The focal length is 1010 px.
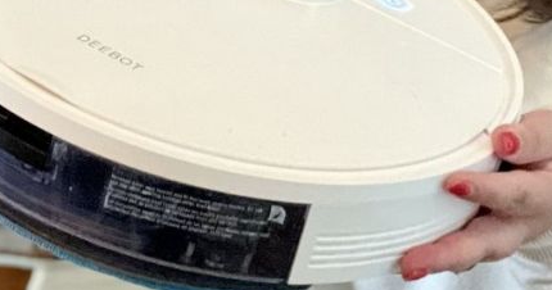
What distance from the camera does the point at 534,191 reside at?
0.45 m

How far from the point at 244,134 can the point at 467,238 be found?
11cm

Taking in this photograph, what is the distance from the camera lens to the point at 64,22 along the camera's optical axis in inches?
17.9

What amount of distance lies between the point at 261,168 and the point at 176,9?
0.40 feet

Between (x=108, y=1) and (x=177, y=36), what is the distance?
0.14 feet

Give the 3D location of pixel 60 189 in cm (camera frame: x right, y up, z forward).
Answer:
(-9, -2, 42)

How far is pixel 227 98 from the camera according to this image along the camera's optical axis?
0.44 meters

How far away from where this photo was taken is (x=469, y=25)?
553 mm

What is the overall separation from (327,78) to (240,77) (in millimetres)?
45

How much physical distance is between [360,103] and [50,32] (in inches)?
5.7

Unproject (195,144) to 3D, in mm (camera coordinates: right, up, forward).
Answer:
(-32, 0, 404)

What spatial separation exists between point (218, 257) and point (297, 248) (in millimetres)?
33

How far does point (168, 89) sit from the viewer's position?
1.41 ft

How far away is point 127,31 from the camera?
461 millimetres

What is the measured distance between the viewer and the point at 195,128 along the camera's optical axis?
16.2 inches

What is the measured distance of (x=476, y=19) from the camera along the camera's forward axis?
56 cm

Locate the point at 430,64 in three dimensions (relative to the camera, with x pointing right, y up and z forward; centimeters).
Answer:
(8, 4, 51)

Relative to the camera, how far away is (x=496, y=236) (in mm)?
457
